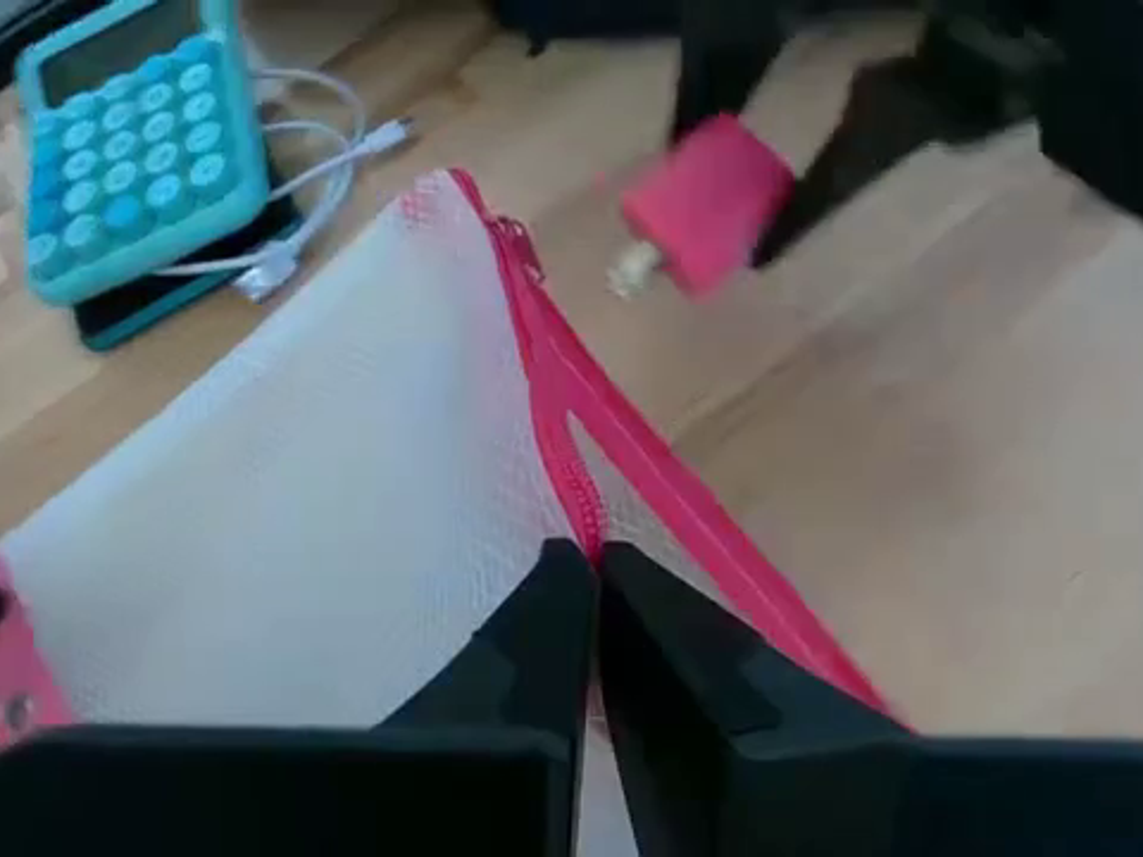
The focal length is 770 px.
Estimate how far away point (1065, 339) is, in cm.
24.5
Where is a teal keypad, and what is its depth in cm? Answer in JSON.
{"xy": [134, 158], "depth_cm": 32.2}
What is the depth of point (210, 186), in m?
0.301
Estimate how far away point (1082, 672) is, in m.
0.206
